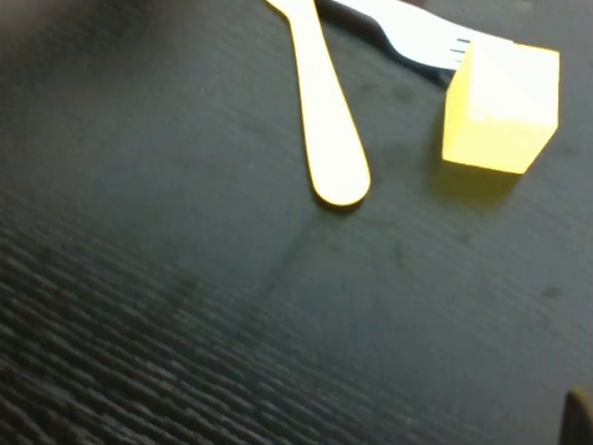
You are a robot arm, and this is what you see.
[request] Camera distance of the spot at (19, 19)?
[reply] 32.4 centimetres
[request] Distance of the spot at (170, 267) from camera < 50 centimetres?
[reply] yes
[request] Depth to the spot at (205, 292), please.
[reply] 28.0 centimetres
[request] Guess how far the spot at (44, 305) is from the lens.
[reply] 27.2 centimetres
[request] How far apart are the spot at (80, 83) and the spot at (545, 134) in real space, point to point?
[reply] 18.7 centimetres
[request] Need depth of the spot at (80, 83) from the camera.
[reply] 31.3 centimetres
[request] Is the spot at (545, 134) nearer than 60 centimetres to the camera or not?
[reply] yes
